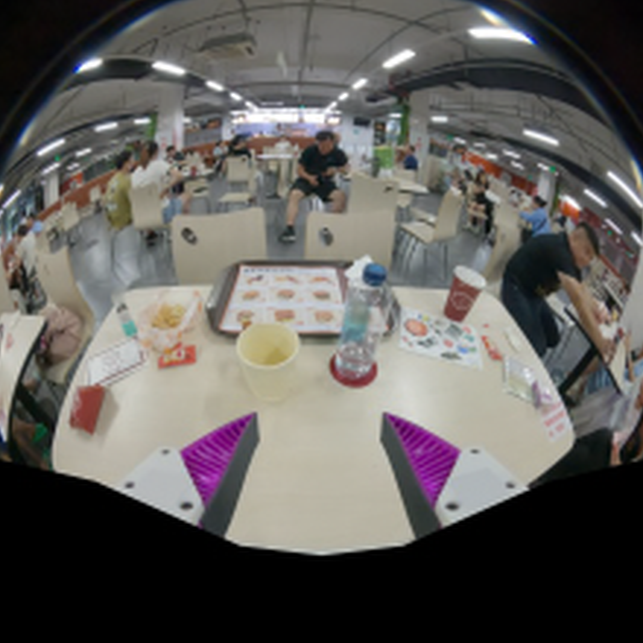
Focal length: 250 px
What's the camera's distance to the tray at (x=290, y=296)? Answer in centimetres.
about 60.2 centimetres
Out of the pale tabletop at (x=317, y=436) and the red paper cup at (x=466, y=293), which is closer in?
the pale tabletop
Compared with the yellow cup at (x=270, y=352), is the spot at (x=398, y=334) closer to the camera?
no
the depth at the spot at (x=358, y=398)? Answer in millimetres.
about 418 millimetres
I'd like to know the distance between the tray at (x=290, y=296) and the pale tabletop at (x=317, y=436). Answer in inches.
about 13.5 inches
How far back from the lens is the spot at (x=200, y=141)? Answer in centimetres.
about 526.0 centimetres
